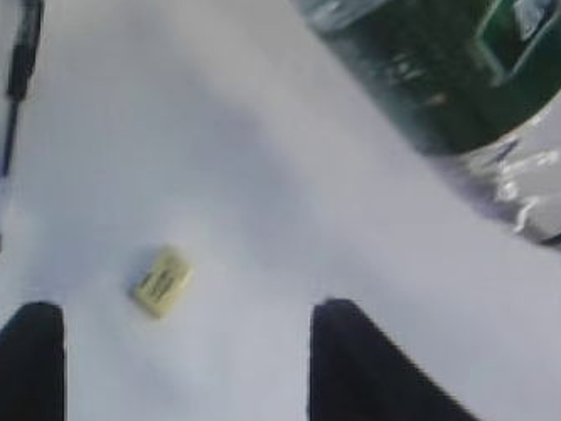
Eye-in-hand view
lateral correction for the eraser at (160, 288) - Left.
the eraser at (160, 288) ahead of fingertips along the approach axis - 278 mm.
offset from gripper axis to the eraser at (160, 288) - Left by 11 mm and down by 156 mm.
